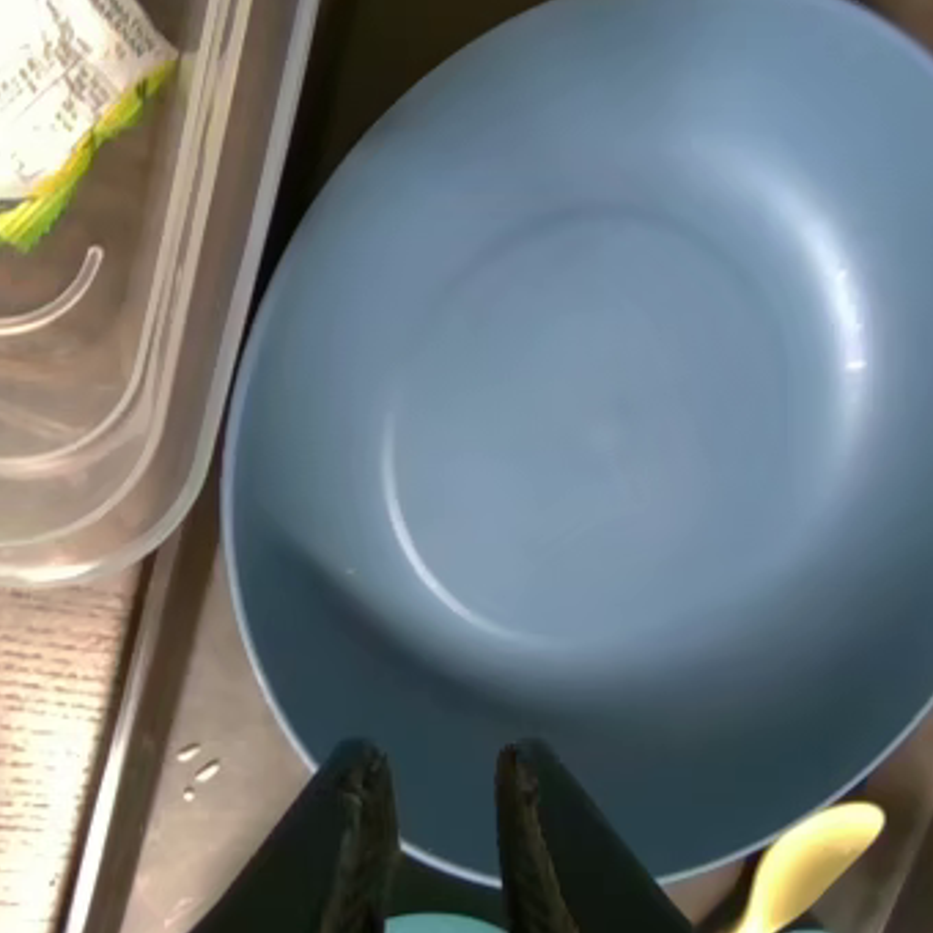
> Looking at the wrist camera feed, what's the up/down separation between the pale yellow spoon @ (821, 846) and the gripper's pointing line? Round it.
Down by 16cm
